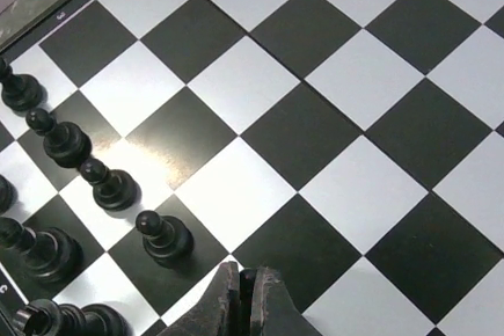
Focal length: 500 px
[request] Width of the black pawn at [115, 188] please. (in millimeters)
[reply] 14
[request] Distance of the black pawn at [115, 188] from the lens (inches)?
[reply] 6.9
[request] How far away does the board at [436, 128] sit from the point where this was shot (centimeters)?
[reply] 17.8
